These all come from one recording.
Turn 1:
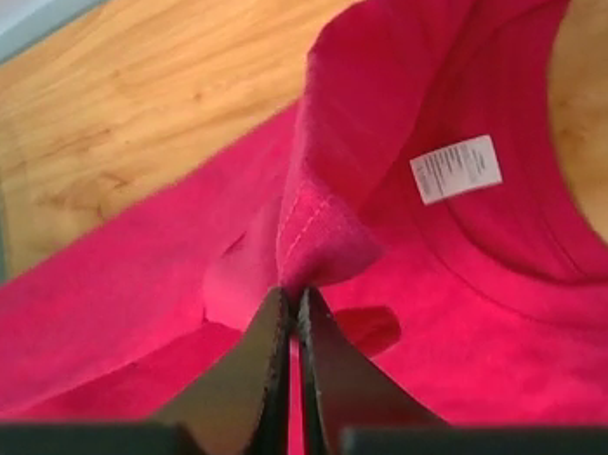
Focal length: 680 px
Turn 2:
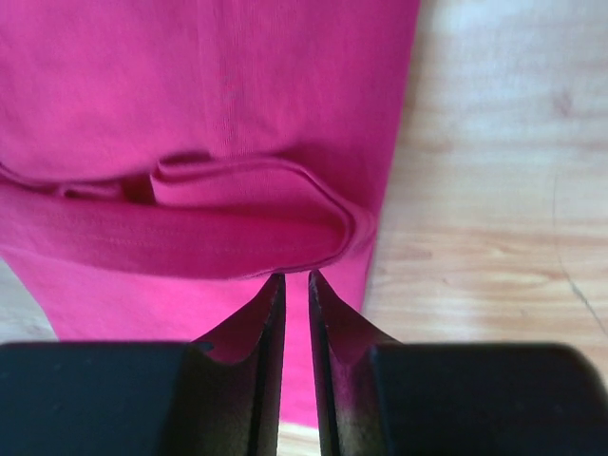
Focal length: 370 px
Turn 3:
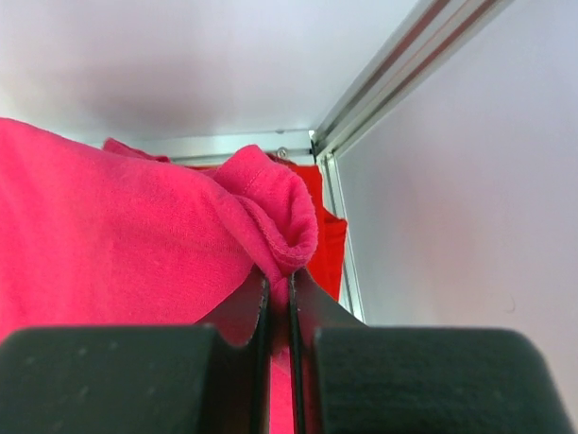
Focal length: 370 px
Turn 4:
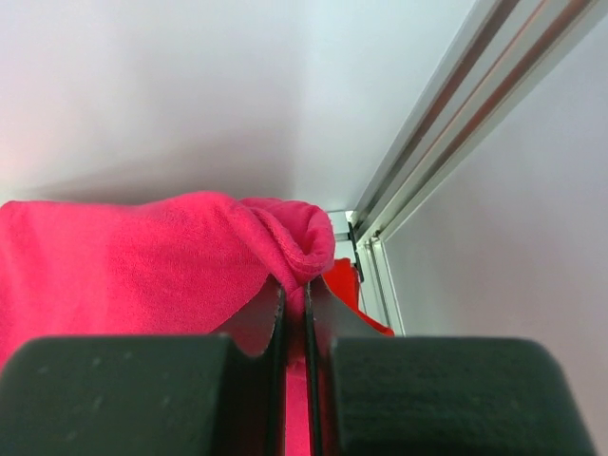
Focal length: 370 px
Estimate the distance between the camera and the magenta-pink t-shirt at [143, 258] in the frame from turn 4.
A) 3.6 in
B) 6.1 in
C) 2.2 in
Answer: B
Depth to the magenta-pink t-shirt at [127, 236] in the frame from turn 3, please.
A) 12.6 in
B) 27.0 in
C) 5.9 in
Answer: C
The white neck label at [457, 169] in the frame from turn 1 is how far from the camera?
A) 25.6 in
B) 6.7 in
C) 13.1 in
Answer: C
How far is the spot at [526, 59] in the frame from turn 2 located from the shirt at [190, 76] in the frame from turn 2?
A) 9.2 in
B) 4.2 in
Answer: B
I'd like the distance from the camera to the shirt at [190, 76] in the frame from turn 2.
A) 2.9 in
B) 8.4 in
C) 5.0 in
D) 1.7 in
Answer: C
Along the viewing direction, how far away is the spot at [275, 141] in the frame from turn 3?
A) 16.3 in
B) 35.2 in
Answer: A
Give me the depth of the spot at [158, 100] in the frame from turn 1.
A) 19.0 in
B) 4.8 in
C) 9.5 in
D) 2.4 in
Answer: A
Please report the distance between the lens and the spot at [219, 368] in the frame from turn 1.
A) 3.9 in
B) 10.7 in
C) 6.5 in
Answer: A
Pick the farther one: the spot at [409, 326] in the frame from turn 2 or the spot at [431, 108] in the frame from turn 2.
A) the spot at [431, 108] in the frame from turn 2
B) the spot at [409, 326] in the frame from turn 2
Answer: B
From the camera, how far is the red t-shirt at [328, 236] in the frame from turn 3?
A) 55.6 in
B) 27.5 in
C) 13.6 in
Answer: C
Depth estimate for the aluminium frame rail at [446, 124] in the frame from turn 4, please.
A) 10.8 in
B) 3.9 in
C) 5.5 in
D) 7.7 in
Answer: D
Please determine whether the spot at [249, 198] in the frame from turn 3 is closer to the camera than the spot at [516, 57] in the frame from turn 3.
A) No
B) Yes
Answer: B
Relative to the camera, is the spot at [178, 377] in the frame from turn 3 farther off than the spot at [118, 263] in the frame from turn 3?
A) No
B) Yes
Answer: A
